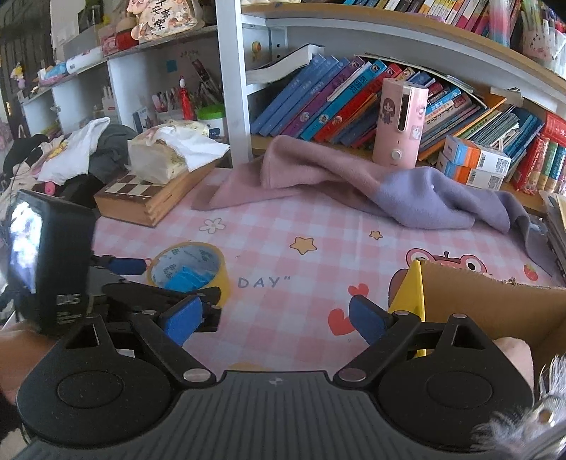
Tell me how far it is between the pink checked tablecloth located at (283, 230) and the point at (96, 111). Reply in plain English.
Straight-line distance, the pink checked tablecloth located at (283, 230) to the point at (96, 111): 92.9 cm.
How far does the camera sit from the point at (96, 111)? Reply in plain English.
The range from the camera to the point at (96, 111) is 77.3 cm.
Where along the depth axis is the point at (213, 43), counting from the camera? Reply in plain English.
The point at (213, 43) sits 63.4 cm from the camera.
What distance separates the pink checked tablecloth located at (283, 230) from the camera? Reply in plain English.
The z-distance from the camera to the pink checked tablecloth located at (283, 230) is 38.6 cm.
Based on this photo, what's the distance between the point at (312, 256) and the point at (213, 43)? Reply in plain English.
The Euclidean distance from the point at (312, 256) to the point at (213, 43) measures 71.3 cm.
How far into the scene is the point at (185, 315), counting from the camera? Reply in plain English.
In this image, the depth of the point at (185, 315) is roughly 10.9 cm.
